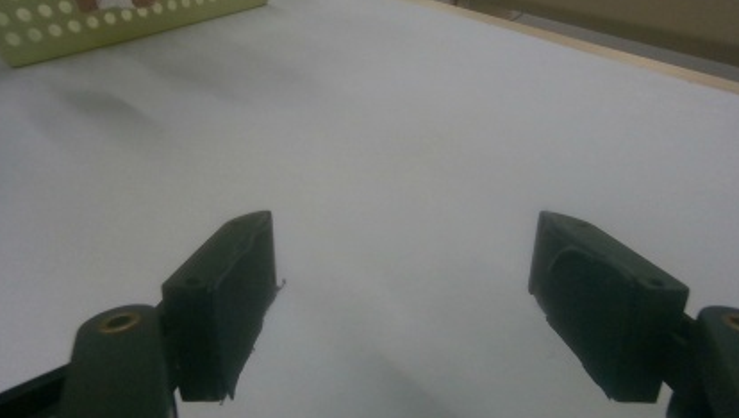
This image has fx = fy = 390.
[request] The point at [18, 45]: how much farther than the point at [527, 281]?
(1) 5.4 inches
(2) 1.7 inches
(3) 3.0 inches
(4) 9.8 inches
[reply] (1) 5.4 inches
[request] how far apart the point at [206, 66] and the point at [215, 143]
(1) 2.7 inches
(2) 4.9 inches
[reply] (2) 4.9 inches
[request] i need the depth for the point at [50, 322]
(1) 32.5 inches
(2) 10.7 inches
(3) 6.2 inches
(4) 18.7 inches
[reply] (3) 6.2 inches
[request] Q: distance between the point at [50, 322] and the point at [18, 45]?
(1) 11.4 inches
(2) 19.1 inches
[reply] (1) 11.4 inches
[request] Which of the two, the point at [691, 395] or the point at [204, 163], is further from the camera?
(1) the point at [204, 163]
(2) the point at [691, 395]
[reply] (1) the point at [204, 163]
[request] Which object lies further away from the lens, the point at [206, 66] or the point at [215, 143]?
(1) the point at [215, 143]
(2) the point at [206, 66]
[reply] (2) the point at [206, 66]
